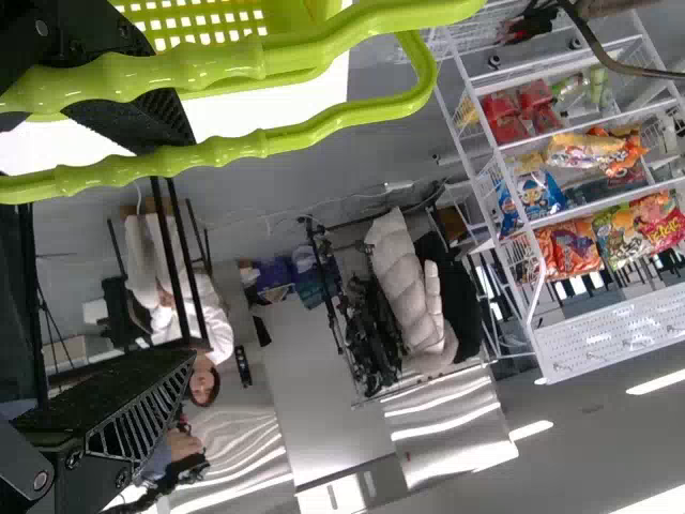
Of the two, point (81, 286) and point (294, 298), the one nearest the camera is point (81, 286).
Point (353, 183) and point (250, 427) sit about 2.22m from each other.
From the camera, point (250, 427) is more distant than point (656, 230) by 2.01m.
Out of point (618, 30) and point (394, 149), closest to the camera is point (618, 30).
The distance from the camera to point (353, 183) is 3.08m.
